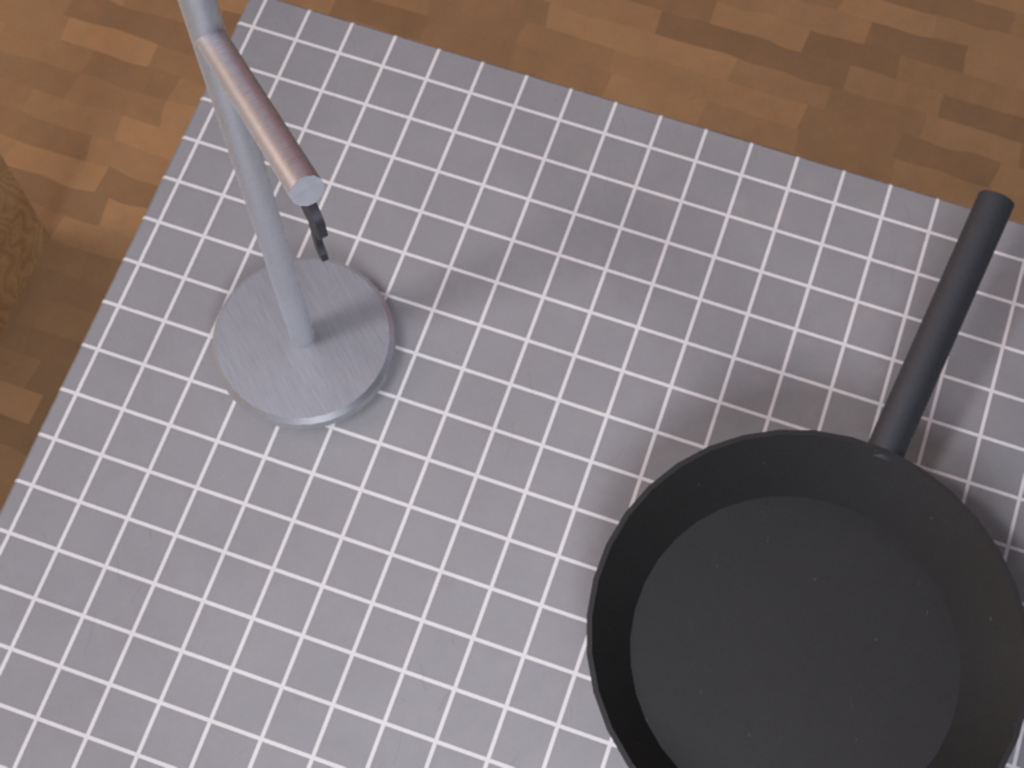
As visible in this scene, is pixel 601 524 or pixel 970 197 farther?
pixel 970 197

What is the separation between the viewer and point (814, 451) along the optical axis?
891 millimetres

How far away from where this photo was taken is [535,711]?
872 mm

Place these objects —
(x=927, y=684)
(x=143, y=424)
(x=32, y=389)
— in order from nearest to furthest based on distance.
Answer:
(x=927, y=684)
(x=143, y=424)
(x=32, y=389)

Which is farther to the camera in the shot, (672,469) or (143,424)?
(143,424)

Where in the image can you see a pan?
[816,592]

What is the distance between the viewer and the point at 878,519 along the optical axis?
90.6cm

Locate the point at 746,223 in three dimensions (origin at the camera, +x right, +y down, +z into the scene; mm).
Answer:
(148, -101, 983)

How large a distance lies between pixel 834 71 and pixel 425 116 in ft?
2.775

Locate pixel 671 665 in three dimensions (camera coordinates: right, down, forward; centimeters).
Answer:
(9.0, 15.8, 87.7)

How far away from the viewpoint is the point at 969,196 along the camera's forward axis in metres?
1.671

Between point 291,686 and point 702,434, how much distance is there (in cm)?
28.1

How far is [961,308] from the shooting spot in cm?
89.6

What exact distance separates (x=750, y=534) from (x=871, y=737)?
5.16 inches

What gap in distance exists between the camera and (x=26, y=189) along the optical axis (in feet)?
5.483

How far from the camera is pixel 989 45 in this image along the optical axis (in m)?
1.740

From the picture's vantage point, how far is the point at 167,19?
1.750 meters

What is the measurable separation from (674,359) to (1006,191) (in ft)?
2.839
